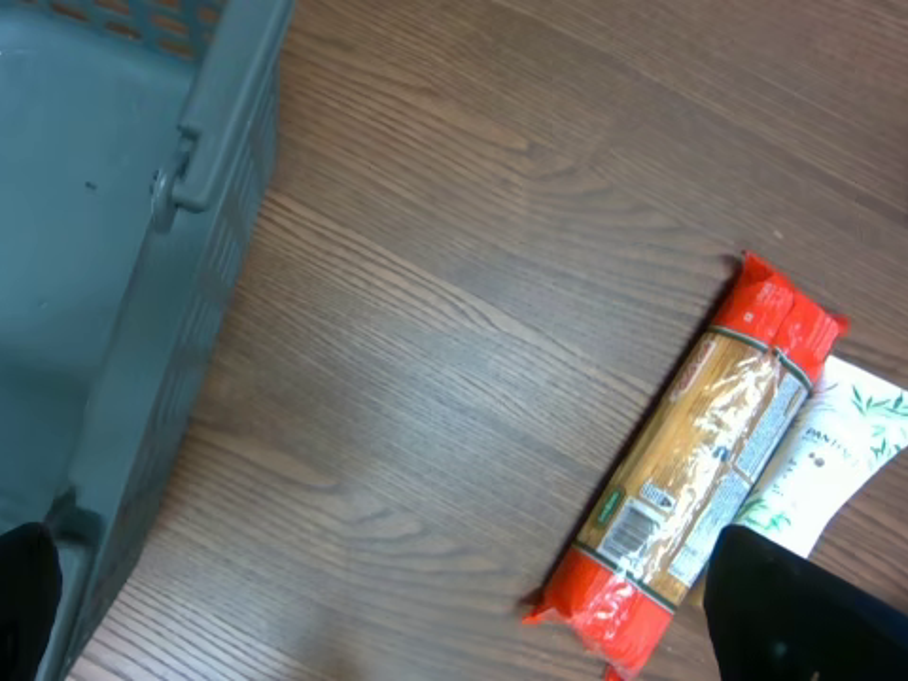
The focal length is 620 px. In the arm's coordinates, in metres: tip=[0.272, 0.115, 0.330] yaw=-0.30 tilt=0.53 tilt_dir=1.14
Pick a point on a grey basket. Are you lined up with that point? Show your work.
Grey basket: pixel (19, 148)
Where the gripper would land: (334, 425)
Offset right in the picture: about -0.218 m
Offset up in the picture: about 0.186 m
Picture right, in the arm's axes = (cos(yaw), sin(yaw)) = (cos(-0.30), sin(-0.30)) = (0.955, -0.296)
Picture up, in the arm's axes = (-sin(yaw), cos(yaw)) = (0.296, 0.955)
Move = offset right * picture right + offset up * picture up = -0.218 * (0.955, -0.296) + 0.186 * (0.296, 0.955) = (-0.153, 0.242) m
New position = tip + move = (0.272, 0.115) + (-0.153, 0.242) = (0.119, 0.357) m
Length of the move = sqrt((-0.153)^2 + 0.242^2) = 0.286 m
Lined up (within 0.02 m)? 0.286 >= 0.02, so no
